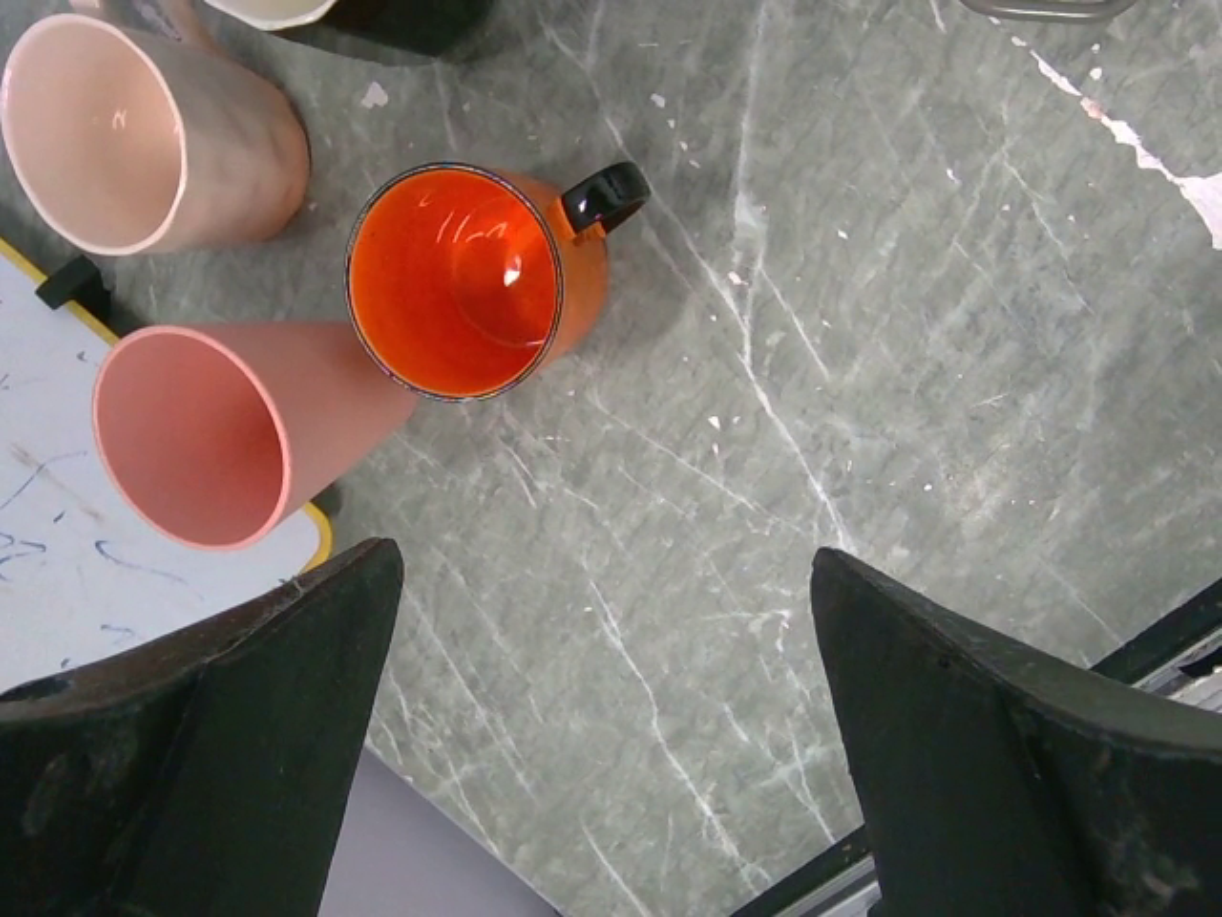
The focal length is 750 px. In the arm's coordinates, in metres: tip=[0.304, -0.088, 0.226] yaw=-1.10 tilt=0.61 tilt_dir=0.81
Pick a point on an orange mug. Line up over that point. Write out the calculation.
Orange mug: at (459, 277)
Where the gripper would land: (724, 371)
Gap right in the image ≈ -0.125 m
Gap up in the image ≈ 0.042 m
Image right, in the arm's axes = (cos(yaw), sin(yaw)) = (cos(-1.10), sin(-1.10)) = (0.454, -0.891)
Image up, in the arm's axes = (-sin(yaw), cos(yaw)) = (0.891, 0.454)
Move = gap right × image right + gap up × image up = -0.125 × (0.454, -0.891) + 0.042 × (0.891, 0.454) = (-0.019, 0.130) m
Goal = tip + move = (0.304, -0.088) + (-0.019, 0.130) = (0.285, 0.042) m
Distance to move = √((-0.019)² + 0.130²) = 0.131 m
Already lined up (within 0.02 m)? 0.131 ≥ 0.02, so no
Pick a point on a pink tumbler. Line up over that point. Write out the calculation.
Pink tumbler: at (191, 430)
Where the gripper would land: (724, 371)
Gap right in the image ≈ -0.219 m
Gap up in the image ≈ -0.018 m
Image right, in the arm's axes = (cos(yaw), sin(yaw)) = (cos(-1.10), sin(-1.10)) = (0.454, -0.891)
Image up, in the arm's axes = (-sin(yaw), cos(yaw)) = (0.891, 0.454)
Move = gap right × image right + gap up × image up = -0.219 × (0.454, -0.891) + (-0.018) × (0.891, 0.454) = (-0.115, 0.187) m
Goal = tip + move = (0.304, -0.088) + (-0.115, 0.187) = (0.189, 0.099) m
Distance to move = √((-0.115)² + 0.187²) = 0.220 m
Already lined up (within 0.02 m)? 0.220 ≥ 0.02, so no
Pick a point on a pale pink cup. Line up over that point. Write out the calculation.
Pale pink cup: at (125, 134)
Where the gripper would land: (724, 371)
Gap right in the image ≈ -0.268 m
Gap up in the image ≈ 0.107 m
Image right, in the arm's axes = (cos(yaw), sin(yaw)) = (cos(-1.10), sin(-1.10)) = (0.454, -0.891)
Image up, in the arm's axes = (-sin(yaw), cos(yaw)) = (0.891, 0.454)
Move = gap right × image right + gap up × image up = -0.268 × (0.454, -0.891) + 0.107 × (0.891, 0.454) = (-0.026, 0.287) m
Goal = tip + move = (0.304, -0.088) + (-0.026, 0.287) = (0.278, 0.199) m
Distance to move = √((-0.026)² + 0.287²) = 0.288 m
Already lined up (within 0.02 m)? 0.288 ≥ 0.02, so no
